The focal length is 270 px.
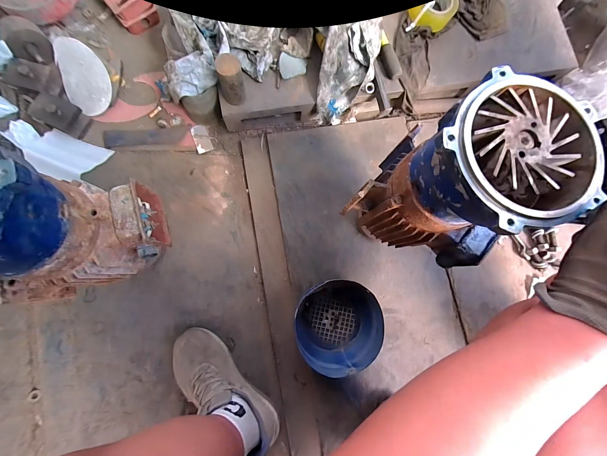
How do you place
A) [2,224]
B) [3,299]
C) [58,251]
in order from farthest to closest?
[3,299], [58,251], [2,224]

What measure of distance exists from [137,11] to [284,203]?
0.653 metres

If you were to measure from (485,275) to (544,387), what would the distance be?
568mm

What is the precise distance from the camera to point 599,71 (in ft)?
2.737

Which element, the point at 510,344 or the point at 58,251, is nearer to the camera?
the point at 510,344

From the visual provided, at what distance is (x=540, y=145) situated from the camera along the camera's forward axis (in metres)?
0.268

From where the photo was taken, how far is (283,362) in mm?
638

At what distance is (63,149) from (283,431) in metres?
0.846

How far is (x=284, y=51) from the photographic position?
65.8 cm

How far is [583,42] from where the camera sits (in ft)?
3.164

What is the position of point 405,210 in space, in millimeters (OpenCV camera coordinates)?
(157, -27, 406)

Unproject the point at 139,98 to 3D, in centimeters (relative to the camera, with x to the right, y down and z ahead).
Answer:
(-44.6, -35.4, 72.4)

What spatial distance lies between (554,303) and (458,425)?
129 mm

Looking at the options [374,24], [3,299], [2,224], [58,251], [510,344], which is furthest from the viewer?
[374,24]

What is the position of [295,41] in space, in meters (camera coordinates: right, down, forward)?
(-0.019, -0.462, 0.657)

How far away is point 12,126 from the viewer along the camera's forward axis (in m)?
0.629

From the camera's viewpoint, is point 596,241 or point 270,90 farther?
point 270,90

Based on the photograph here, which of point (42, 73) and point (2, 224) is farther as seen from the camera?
point (42, 73)

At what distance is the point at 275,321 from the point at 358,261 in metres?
0.256

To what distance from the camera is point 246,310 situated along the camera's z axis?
65.3 centimetres

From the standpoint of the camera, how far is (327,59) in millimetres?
610

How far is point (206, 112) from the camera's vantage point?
0.660 m

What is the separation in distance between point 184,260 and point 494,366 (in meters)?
0.639
